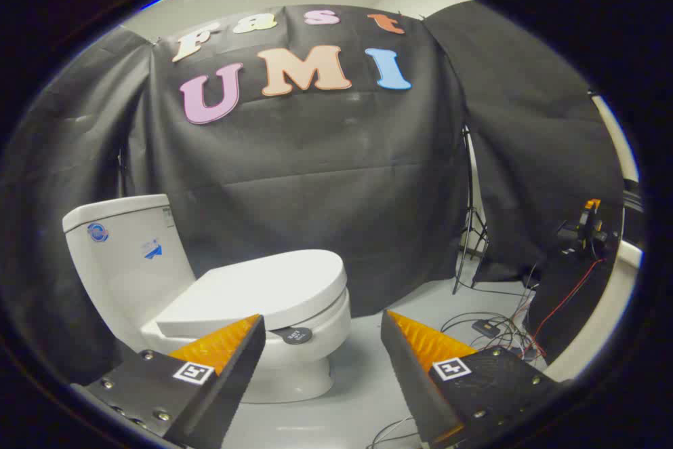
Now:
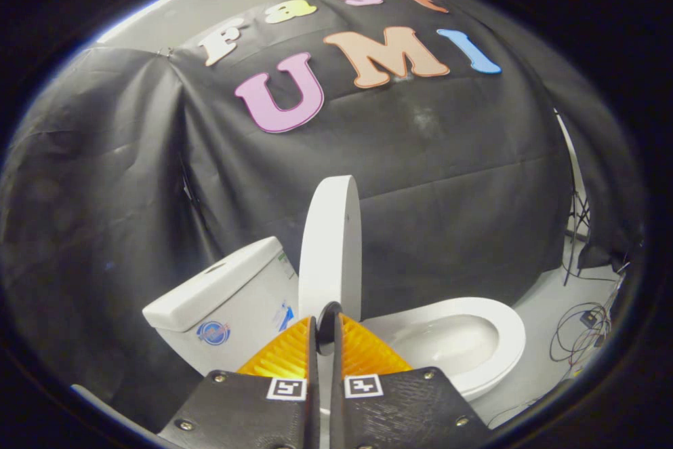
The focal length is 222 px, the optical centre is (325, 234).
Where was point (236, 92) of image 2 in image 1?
[181, 87]
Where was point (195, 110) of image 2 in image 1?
[148, 97]
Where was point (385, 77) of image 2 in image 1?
[289, 88]
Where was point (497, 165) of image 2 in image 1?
[368, 166]
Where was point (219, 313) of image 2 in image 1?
[105, 222]
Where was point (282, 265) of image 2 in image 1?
[164, 215]
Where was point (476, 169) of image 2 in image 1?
[345, 167]
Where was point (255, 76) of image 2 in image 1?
[198, 77]
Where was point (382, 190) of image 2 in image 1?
[259, 176]
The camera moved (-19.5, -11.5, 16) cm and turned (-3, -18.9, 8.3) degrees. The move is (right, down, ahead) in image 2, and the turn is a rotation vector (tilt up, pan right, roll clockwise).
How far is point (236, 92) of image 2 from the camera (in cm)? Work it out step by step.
In image 1: (181, 87)
Lens distortion: too large to triangulate
Depth ≈ 62.0 cm
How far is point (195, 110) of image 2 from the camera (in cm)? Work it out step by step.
In image 1: (148, 97)
Lens distortion: too large to triangulate
Depth ≈ 63.2 cm
